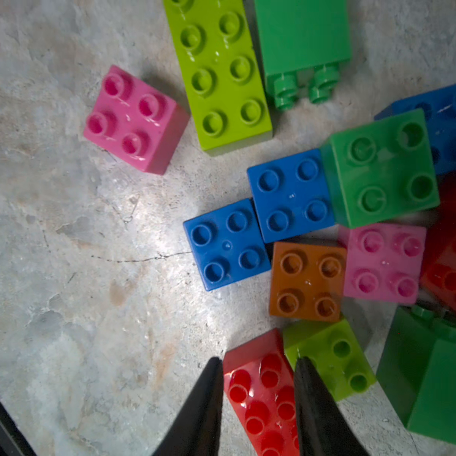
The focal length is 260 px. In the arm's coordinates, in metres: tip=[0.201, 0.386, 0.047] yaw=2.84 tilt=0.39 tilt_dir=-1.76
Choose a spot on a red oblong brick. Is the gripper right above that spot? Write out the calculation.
Red oblong brick: at (260, 394)
Where the gripper would land: (258, 322)
Gap right in the image ≈ 0.002 m
Gap up in the image ≈ -0.023 m
Image right, in the arm's axes = (cos(yaw), sin(yaw)) = (cos(2.84), sin(2.84)) = (-0.955, 0.297)
Image up, in the arm's axes = (-sin(yaw), cos(yaw)) = (-0.297, -0.955)
Move = gap right × image right + gap up × image up = 0.002 × (-0.955, 0.297) + (-0.023) × (-0.297, -0.955) = (0.005, 0.023) m
Goal = tip + move = (0.201, 0.386) + (0.005, 0.023) = (0.206, 0.409) m
Length of the move = √(0.005² + 0.023²) = 0.024 m
Lined up (within 0.02 m)? 0.024 ≥ 0.02, so no
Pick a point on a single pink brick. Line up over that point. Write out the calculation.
Single pink brick: at (135, 118)
Where the gripper would land: (258, 322)
Gap right in the image ≈ -0.051 m
Gap up in the image ≈ 0.091 m
Image right, in the arm's axes = (cos(yaw), sin(yaw)) = (cos(2.84), sin(2.84)) = (-0.955, 0.297)
Image up, in the arm's axes = (-sin(yaw), cos(yaw)) = (-0.297, -0.955)
Move = gap right × image right + gap up × image up = -0.051 × (-0.955, 0.297) + 0.091 × (-0.297, -0.955) = (0.022, -0.102) m
Goal = tip + move = (0.201, 0.386) + (0.022, -0.102) = (0.223, 0.284) m
Length of the move = √(0.022² + (-0.102)²) = 0.104 m
Lined up to begin with (within 0.02 m)? 0.104 ≥ 0.02, so no
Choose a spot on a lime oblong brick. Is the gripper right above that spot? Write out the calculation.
Lime oblong brick: at (220, 75)
Where the gripper would land: (258, 322)
Gap right in the image ≈ -0.015 m
Gap up in the image ≈ 0.106 m
Image right, in the arm's axes = (cos(yaw), sin(yaw)) = (cos(2.84), sin(2.84)) = (-0.955, 0.297)
Image up, in the arm's axes = (-sin(yaw), cos(yaw)) = (-0.297, -0.955)
Move = gap right × image right + gap up × image up = -0.015 × (-0.955, 0.297) + 0.106 × (-0.297, -0.955) = (-0.017, -0.106) m
Goal = tip + move = (0.201, 0.386) + (-0.017, -0.106) = (0.184, 0.280) m
Length of the move = √((-0.017)² + (-0.106)²) = 0.107 m
Lined up (within 0.02 m)? 0.107 ≥ 0.02, so no
